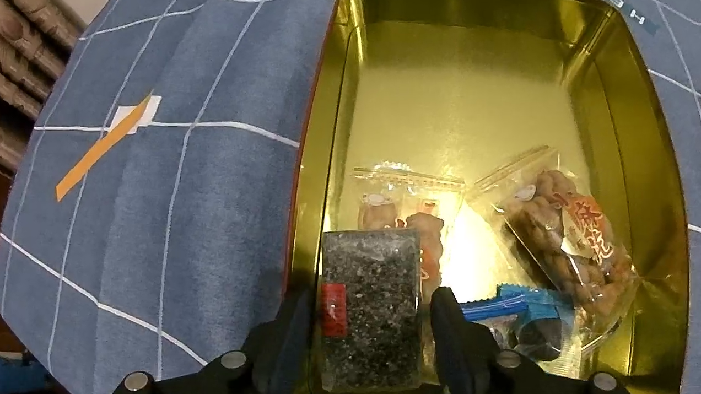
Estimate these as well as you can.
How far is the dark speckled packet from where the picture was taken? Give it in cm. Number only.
11.3
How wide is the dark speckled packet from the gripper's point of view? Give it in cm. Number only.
3.5
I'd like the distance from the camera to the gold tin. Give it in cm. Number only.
13.5
